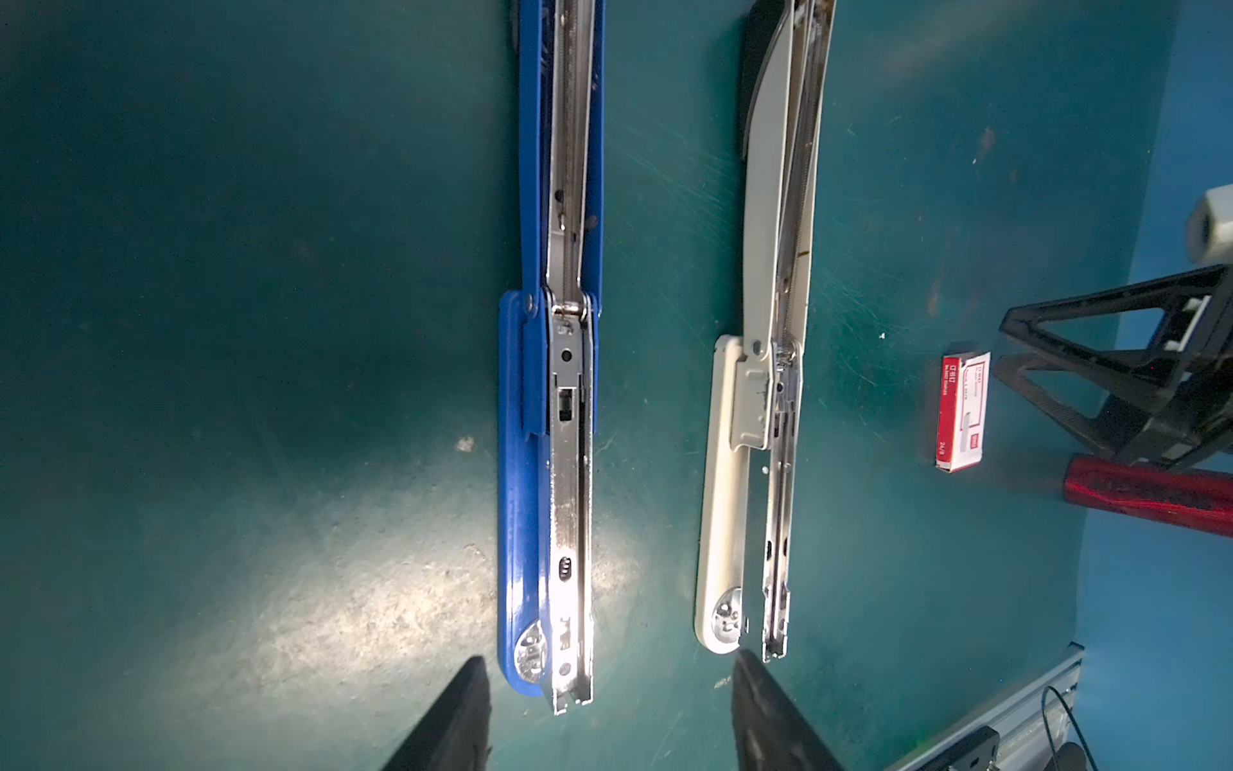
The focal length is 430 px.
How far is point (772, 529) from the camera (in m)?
0.21
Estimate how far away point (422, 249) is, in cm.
14.6
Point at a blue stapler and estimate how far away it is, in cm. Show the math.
Location: (550, 314)
Edges: (500, 355), (597, 357)
Size in the image = sqrt((597 - 500)**2 + (357 - 355)**2) = 97 px
Real size ~ 3.5 cm
Depth = focal length * real size / size in the image = 430 * 3.5 / 97 = 15.5 cm
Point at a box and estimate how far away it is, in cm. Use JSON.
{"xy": [965, 367], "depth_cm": 29.1}
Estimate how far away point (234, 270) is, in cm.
12.5
